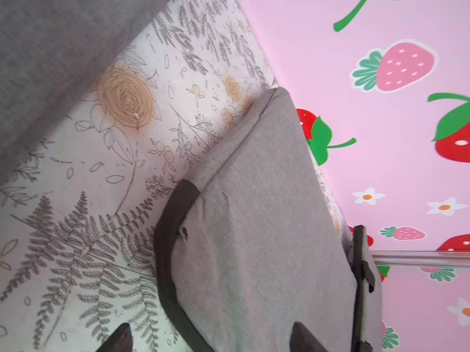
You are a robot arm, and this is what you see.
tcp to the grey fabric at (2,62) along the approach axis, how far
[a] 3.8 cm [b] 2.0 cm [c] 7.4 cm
[a]
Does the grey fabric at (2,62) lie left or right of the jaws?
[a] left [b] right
[a]
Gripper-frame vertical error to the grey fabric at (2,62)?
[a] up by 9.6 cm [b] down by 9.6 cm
[a]
